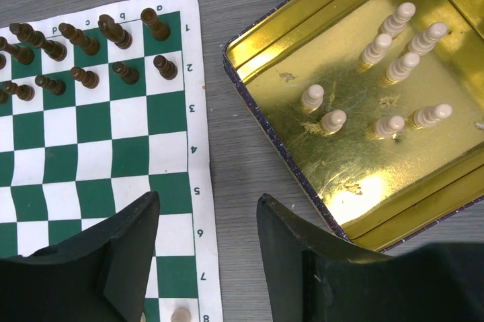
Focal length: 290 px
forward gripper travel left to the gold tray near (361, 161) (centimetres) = 6
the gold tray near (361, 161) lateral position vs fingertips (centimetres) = 12 to the right
